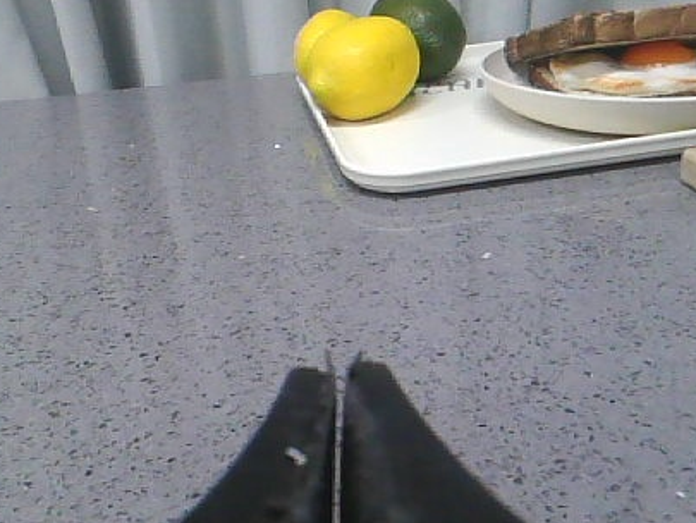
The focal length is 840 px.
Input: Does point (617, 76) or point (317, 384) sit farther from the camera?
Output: Point (617, 76).
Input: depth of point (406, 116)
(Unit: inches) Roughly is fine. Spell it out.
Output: Twenty-one inches.
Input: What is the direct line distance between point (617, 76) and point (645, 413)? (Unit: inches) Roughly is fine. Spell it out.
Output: Eleven inches.
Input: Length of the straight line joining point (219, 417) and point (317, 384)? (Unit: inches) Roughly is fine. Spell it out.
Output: Six inches.
